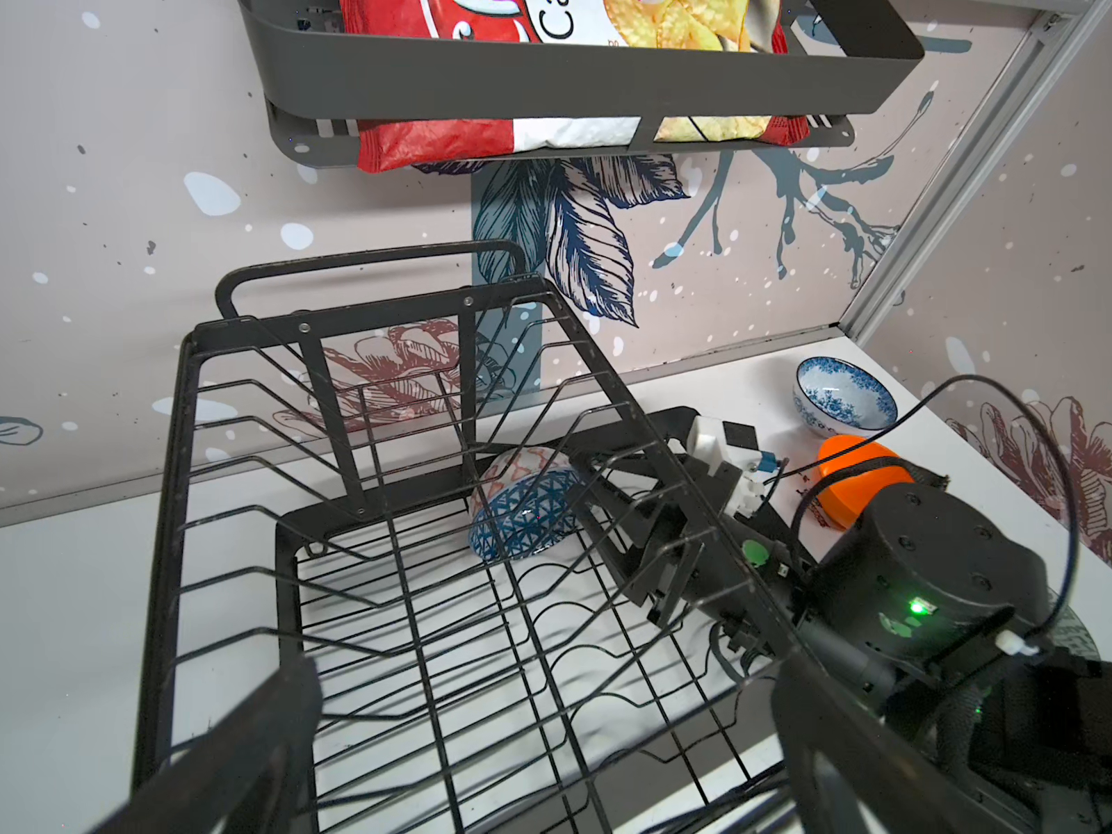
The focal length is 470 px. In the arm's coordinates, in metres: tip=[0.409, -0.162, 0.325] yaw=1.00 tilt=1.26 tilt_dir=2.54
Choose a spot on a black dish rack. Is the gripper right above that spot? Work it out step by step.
Black dish rack: at (529, 702)
Going straight down, the gripper lands: below the image
Offset right in the image ≈ 0.024 m
Offset up in the image ≈ 0.072 m
Image right, in the arm's axes = (cos(yaw), sin(yaw)) = (cos(1.00), sin(1.00)) = (0.540, 0.841)
Image up, in the arm's axes = (-sin(yaw), cos(yaw)) = (-0.841, 0.540)
Move = offset right × image right + offset up × image up = 0.024 × (0.540, 0.841) + 0.072 × (-0.841, 0.540) = (-0.048, 0.059) m
New position = tip + move = (0.409, -0.162) + (-0.048, 0.059) = (0.361, -0.103) m
Distance to move = √((-0.048)² + 0.059²) = 0.076 m
Lined up (within 0.02 m)? 0.076 ≥ 0.02, so no
